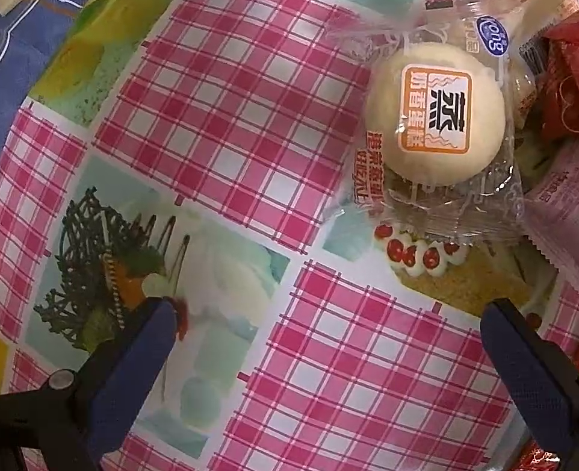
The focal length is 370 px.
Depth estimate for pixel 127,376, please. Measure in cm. About 8.2 cm.
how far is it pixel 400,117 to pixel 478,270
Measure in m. Around 0.083 m.
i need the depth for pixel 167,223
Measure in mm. About 165 mm.
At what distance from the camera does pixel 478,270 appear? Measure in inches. Around 6.0 in.
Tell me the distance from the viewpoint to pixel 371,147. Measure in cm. Depth: 12.7 cm.
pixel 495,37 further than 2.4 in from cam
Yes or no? yes
